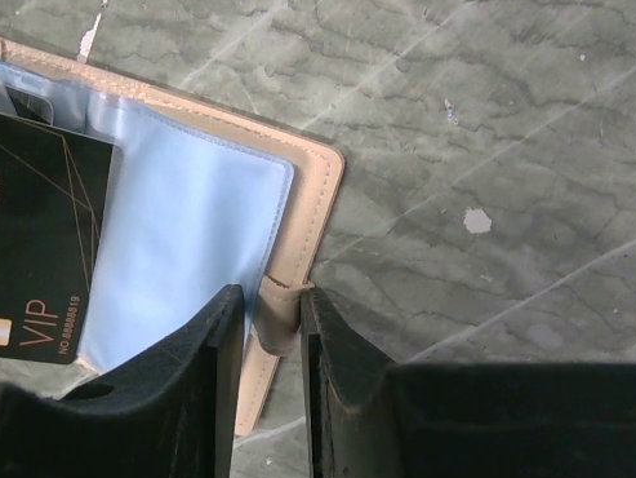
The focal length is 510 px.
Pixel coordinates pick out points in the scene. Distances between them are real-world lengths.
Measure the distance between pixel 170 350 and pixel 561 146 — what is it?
103mm

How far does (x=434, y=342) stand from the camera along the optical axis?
15.4cm

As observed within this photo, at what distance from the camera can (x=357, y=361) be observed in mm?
88

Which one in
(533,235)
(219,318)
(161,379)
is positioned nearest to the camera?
(161,379)

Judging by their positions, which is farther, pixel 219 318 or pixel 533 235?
pixel 533 235

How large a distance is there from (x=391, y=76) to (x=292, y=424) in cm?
11.9

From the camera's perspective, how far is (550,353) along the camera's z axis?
0.149m

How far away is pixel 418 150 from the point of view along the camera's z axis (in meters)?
0.133

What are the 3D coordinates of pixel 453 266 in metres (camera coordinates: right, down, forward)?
(0.038, 0.008, 0.144)

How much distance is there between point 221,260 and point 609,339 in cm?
11.2

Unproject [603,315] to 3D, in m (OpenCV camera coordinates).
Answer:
(0.078, 0.021, 0.142)

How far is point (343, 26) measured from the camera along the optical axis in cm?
12.5

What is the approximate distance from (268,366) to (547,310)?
3.39 inches

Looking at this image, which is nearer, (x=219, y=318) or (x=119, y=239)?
(x=219, y=318)

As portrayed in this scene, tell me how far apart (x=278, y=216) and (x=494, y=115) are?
0.061 metres

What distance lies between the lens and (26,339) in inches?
6.45

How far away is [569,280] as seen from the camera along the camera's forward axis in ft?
0.458

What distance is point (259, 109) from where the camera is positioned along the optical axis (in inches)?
5.37

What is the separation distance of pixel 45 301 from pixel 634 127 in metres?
0.174

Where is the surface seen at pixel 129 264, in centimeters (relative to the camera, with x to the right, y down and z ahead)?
(-6.0, 0.8, 15.7)

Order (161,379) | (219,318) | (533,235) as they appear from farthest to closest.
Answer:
(533,235) > (219,318) > (161,379)

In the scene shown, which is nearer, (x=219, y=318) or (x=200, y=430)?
(x=200, y=430)

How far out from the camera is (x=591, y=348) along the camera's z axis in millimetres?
146
